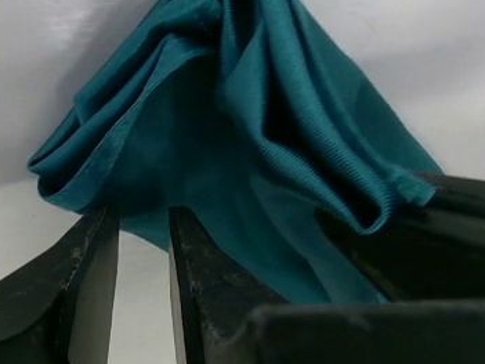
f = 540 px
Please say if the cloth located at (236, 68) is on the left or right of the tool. right
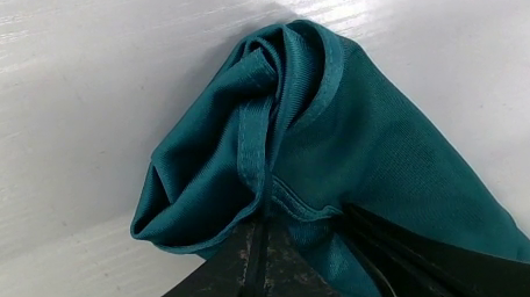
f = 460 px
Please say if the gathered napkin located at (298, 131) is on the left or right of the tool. right
